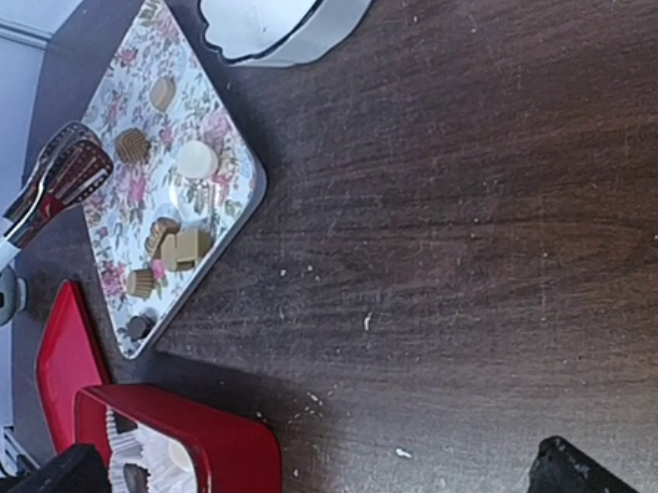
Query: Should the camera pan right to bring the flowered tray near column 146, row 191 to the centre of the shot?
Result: no
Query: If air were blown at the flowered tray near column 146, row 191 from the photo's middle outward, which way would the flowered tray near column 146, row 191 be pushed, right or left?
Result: left
